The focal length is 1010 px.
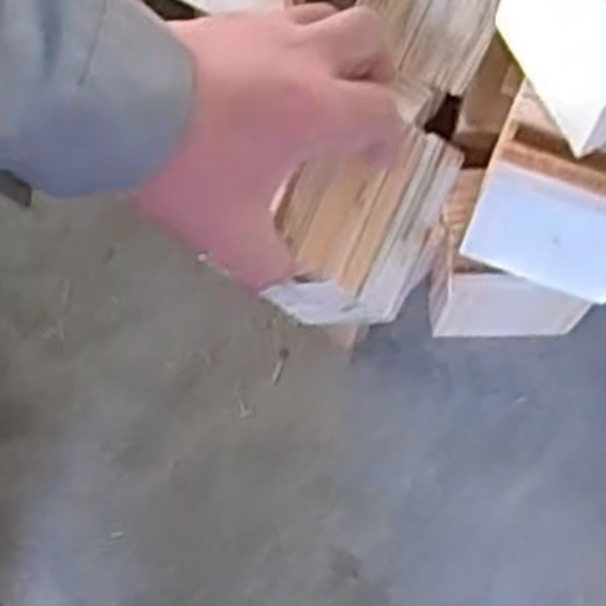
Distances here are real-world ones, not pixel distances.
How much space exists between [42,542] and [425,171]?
1.123 feet

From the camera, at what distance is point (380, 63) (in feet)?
1.594

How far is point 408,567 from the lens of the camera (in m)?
0.645

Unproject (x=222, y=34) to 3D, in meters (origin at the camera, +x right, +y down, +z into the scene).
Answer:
(-0.035, -0.114, 0.453)

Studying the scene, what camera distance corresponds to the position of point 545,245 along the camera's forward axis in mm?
576

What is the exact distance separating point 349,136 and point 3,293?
33.9cm

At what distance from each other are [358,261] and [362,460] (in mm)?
201

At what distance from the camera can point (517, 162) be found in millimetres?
550

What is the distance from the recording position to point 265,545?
64.5cm

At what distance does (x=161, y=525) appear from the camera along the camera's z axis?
2.135ft

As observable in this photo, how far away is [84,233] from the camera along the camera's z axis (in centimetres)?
71.4

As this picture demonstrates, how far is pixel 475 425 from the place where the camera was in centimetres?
67.8

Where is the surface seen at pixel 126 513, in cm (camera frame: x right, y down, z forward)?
(-11.8, 14.0, 65.2)

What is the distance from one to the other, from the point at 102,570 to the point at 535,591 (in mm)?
283

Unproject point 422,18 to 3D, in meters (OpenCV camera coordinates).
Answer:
(0.067, -0.160, 0.610)

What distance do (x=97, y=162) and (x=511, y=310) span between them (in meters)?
0.370

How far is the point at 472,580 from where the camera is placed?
0.646 meters

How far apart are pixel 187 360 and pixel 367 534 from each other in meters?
0.167
